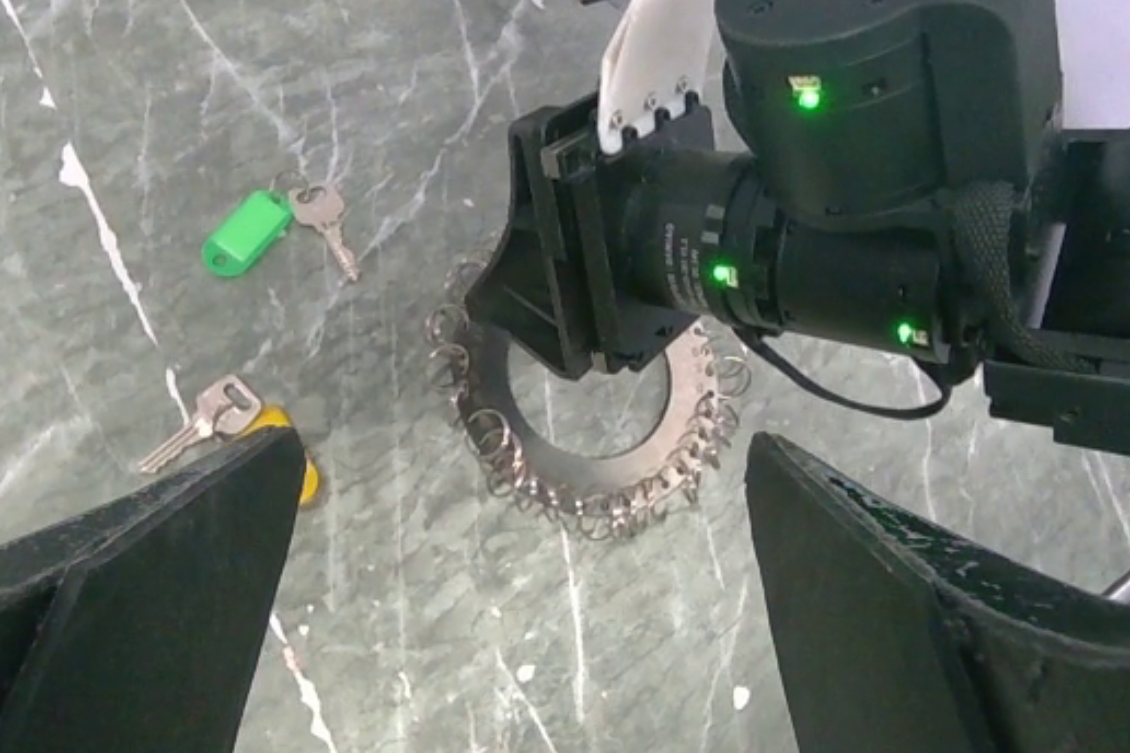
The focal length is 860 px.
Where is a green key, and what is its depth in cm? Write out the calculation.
Pixel: (248, 230)
Opposite edges: (210, 269), (283, 197)
Size in pixels = sqrt((283 - 210)^2 + (269 - 197)^2) = 103 px
Real size: about 4.8 cm
Distance from the camera = focal length * real size / size in pixels = 860 * 4.8 / 103 = 40.1 cm
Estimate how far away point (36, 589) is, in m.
0.078
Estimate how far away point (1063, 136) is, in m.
0.241
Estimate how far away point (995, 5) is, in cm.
17.2
